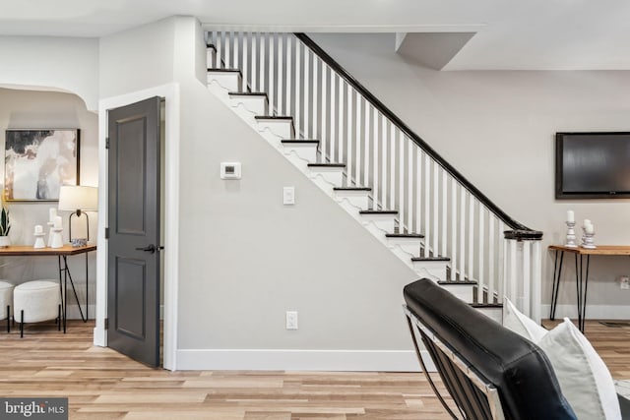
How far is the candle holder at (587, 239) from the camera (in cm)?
410.2
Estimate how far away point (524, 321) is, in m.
1.232
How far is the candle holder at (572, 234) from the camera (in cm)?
419.9
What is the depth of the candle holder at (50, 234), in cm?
399.0
